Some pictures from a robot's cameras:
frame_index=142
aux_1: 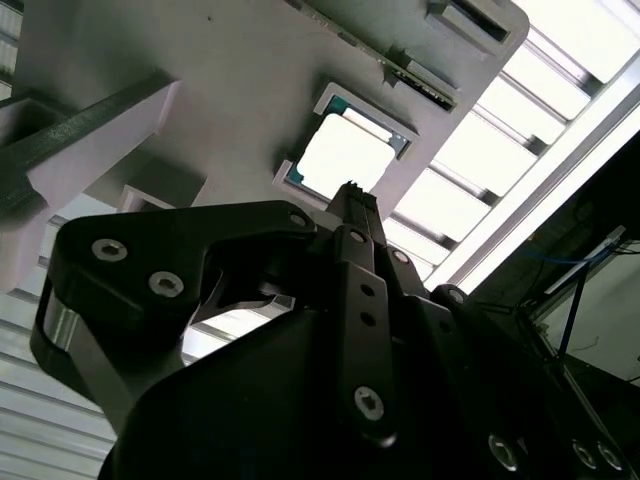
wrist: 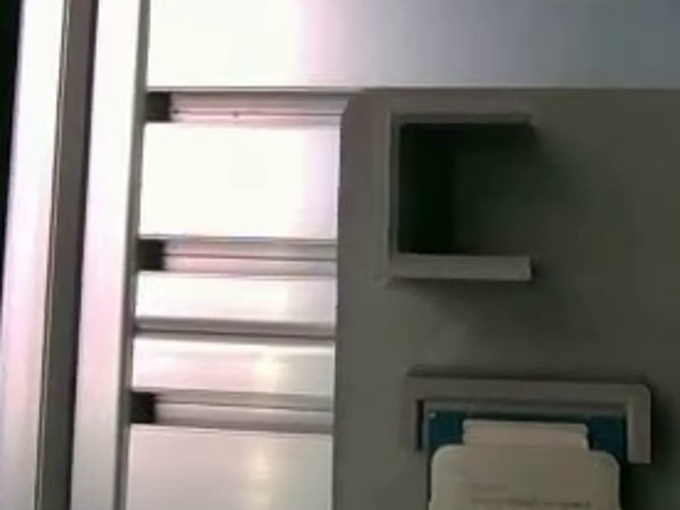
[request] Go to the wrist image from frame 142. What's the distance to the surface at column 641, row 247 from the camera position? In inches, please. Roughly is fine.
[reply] 9 inches
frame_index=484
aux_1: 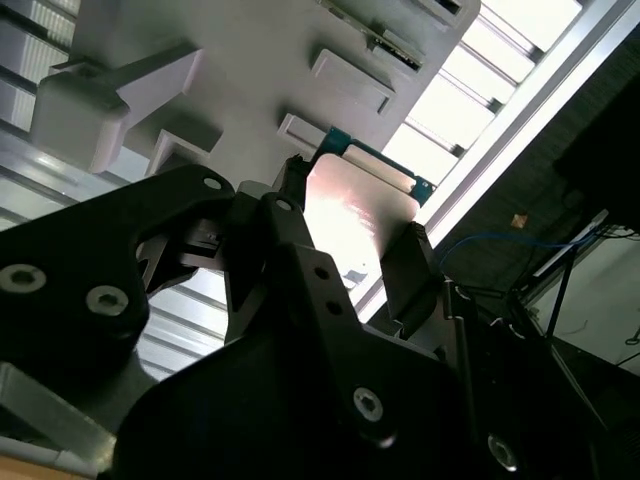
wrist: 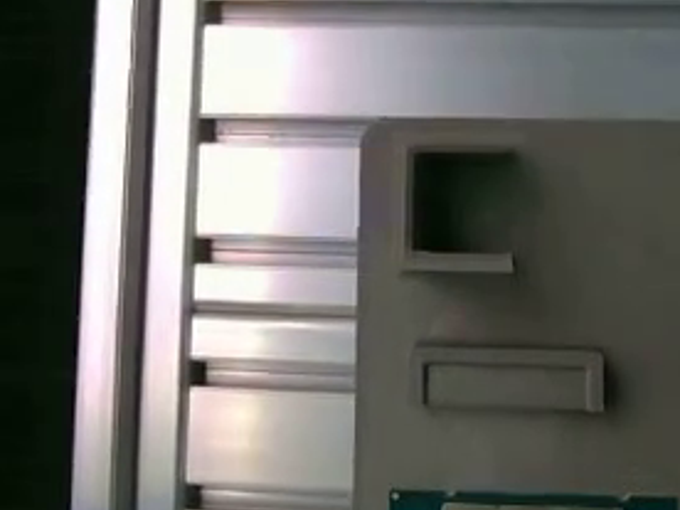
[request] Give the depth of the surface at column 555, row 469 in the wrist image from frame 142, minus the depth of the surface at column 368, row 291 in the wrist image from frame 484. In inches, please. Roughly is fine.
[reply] -3 inches
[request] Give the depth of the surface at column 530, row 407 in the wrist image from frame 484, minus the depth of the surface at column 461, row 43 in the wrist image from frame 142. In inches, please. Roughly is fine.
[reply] 2 inches
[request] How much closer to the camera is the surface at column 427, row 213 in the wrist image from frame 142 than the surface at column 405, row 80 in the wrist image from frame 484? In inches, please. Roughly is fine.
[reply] 3 inches
